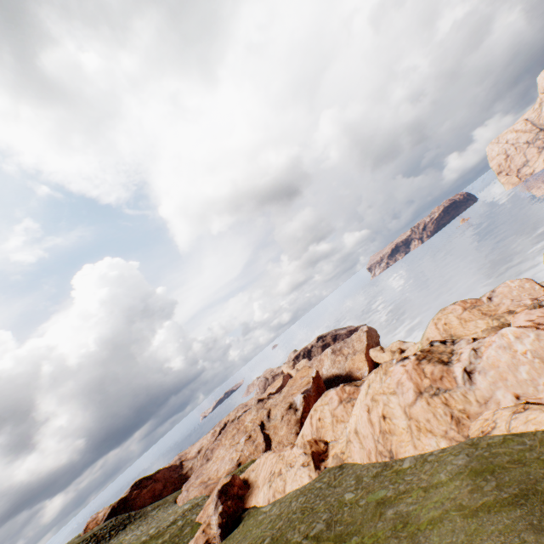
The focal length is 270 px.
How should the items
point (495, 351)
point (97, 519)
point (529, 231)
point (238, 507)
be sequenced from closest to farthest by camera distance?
1. point (495, 351)
2. point (238, 507)
3. point (97, 519)
4. point (529, 231)

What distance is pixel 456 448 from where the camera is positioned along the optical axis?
17438mm

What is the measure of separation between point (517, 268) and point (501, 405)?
6397 cm

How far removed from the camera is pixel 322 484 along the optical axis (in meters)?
23.0

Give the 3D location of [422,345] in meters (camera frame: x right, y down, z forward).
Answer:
(25.49, 12.49, 46.22)

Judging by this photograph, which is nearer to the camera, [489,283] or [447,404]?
[447,404]

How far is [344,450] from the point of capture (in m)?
26.2

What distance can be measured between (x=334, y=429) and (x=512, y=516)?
84.3ft

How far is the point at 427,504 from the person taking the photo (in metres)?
13.7

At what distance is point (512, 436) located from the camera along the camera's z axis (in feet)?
50.9

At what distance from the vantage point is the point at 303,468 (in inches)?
1080

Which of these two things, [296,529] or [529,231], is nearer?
[296,529]

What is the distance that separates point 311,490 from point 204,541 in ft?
42.8

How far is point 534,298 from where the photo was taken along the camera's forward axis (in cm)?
3800

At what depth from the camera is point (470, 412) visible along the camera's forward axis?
19.0 meters

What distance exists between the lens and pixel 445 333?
140ft

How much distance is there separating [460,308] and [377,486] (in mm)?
35705

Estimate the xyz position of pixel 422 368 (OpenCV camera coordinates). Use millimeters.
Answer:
(12402, 7931, 22359)

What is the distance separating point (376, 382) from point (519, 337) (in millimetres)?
11438

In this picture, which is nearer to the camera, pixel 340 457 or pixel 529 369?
pixel 529 369

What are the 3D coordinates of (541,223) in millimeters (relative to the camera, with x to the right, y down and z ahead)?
(77394, -14061, 78250)

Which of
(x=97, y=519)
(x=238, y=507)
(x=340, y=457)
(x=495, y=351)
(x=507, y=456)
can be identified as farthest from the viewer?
(x=97, y=519)

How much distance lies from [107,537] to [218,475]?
21033 mm
